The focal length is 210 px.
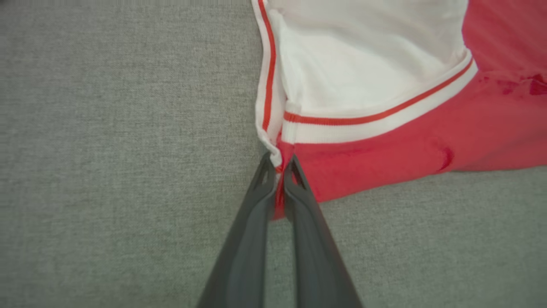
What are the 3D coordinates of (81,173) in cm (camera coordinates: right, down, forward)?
(-9.7, 1.3, 10.2)

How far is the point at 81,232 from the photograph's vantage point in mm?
96

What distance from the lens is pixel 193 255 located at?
10.2 centimetres

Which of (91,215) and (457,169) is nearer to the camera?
(91,215)

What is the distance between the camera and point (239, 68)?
0.419 feet

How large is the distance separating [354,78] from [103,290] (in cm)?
17.7

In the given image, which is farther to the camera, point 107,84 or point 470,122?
point 470,122

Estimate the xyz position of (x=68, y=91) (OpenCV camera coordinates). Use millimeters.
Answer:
(-114, -31, 111)

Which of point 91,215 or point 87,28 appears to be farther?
point 87,28

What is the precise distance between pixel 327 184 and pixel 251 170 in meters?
0.043

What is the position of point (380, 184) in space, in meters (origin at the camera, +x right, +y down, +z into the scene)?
(0.063, 0.022, 0.123)

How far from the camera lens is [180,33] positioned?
129 mm

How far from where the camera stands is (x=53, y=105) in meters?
0.108

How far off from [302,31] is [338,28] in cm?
2.4

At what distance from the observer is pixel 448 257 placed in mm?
121

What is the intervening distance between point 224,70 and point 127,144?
0.222ft

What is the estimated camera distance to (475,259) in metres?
0.124

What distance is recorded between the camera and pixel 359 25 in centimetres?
13.8

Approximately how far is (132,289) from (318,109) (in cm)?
13.2

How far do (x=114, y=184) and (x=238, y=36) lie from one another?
0.366ft

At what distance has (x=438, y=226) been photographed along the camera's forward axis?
12.4cm
